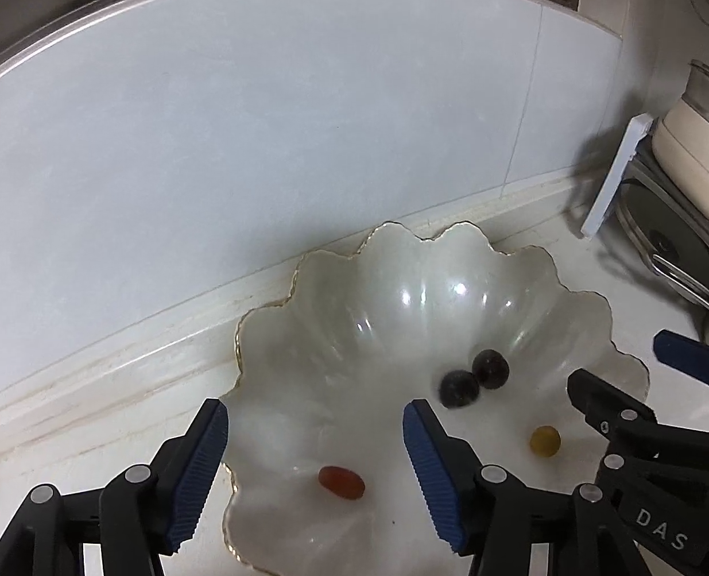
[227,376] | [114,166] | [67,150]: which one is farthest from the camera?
[227,376]

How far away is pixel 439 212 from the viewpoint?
11.54 inches

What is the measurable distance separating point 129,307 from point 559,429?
316 mm

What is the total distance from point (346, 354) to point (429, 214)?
13.5cm

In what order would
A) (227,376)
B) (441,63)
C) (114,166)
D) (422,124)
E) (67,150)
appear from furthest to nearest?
(227,376) → (422,124) → (441,63) → (114,166) → (67,150)

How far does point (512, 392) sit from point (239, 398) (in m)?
0.19

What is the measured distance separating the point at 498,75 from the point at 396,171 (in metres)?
0.11

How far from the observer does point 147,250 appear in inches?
7.05

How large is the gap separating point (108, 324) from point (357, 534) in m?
0.21

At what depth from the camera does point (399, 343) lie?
0.863ft

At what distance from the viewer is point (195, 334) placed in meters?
0.23

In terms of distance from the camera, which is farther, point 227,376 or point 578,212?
point 578,212

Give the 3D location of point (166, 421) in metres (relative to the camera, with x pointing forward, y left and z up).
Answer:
(0.228, 0.142, -0.101)

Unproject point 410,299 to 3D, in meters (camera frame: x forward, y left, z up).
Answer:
(0.265, -0.042, -0.008)

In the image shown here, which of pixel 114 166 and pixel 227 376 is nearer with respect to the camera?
pixel 114 166

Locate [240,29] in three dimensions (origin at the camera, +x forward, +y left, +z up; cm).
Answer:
(12.3, 4.7, 11.9)

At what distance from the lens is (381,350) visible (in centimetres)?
25.9

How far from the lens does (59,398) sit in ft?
0.63

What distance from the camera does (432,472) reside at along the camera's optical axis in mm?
82

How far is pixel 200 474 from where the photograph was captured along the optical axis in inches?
2.97

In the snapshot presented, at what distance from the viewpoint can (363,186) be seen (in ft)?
0.77

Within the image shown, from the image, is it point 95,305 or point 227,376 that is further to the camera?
point 227,376

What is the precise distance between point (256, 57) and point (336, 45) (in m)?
0.04
